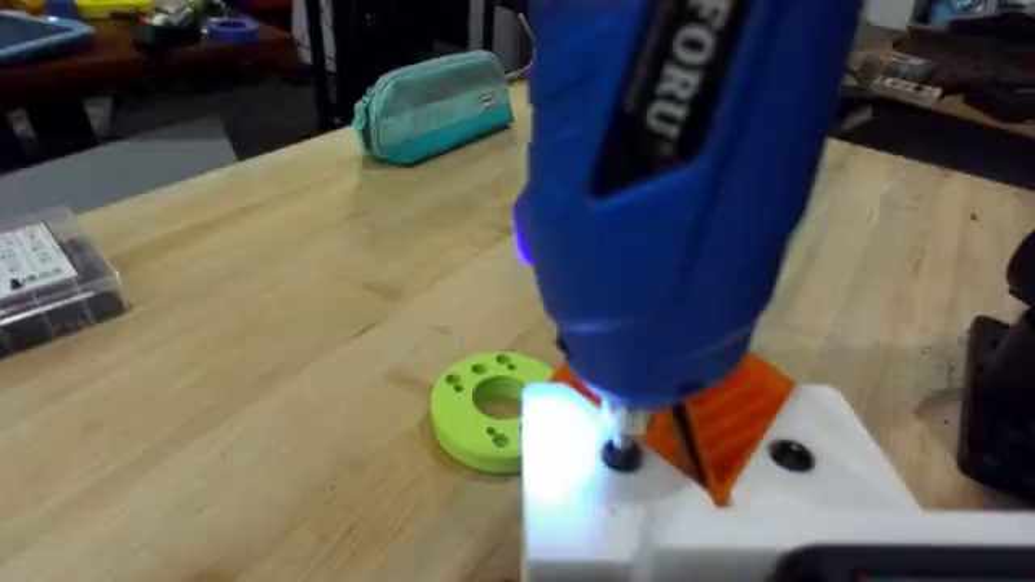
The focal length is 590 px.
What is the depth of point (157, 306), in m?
0.427
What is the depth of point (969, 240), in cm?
59.8
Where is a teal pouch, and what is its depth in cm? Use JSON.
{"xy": [432, 105], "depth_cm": 64.0}
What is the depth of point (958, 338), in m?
0.468
